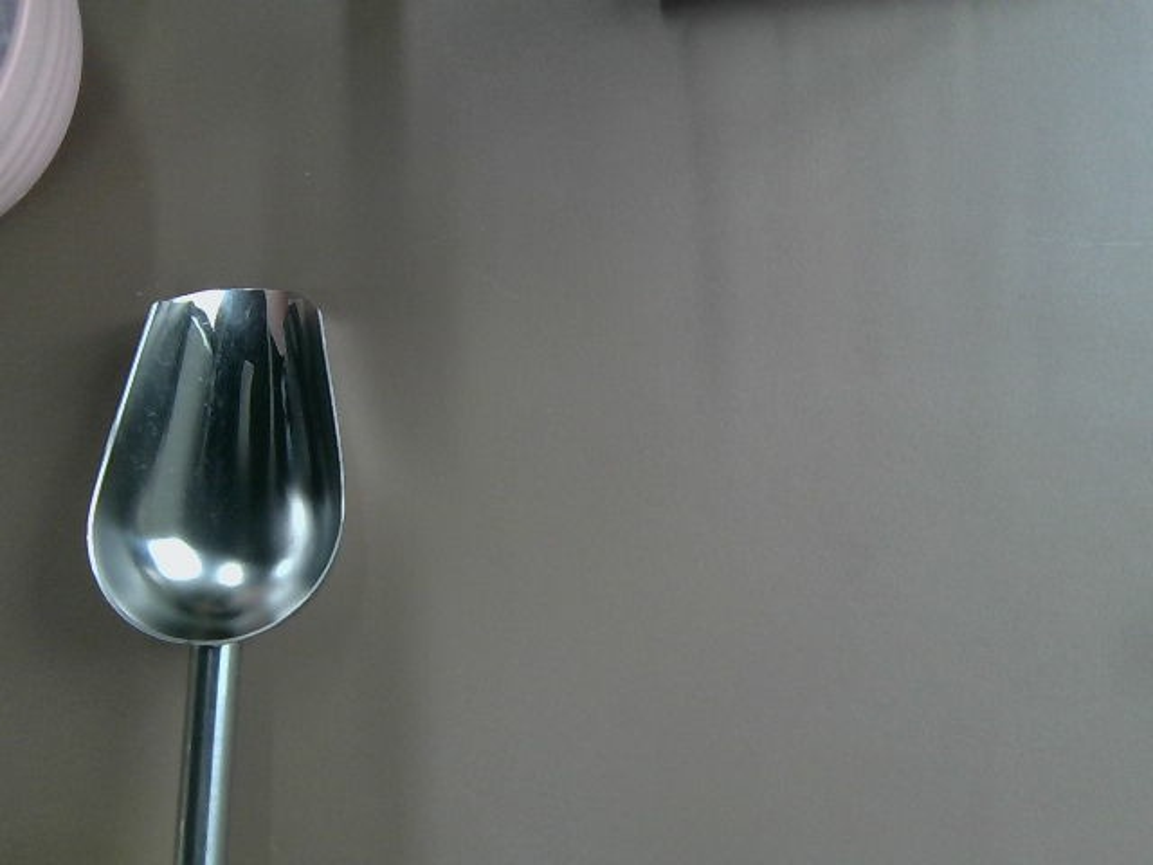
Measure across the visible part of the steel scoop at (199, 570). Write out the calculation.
True size ≈ 8.6 cm
Edges: (90, 545), (309, 597)
Size in pixels = √((309 - 90)² + (597 - 545)²) = 225 px
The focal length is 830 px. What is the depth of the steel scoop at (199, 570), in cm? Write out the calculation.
Distance from the camera = focal length × true size / size in pixels = 830 × 8.6 / 225 = 31.7 cm
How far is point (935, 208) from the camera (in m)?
0.38
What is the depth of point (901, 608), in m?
0.38
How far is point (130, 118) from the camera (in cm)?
36.6
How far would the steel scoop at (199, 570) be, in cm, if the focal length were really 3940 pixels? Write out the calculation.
Distance from the camera = focal length × true size / size in pixels = 3940 × 8.6 / 225 = 150.6 cm
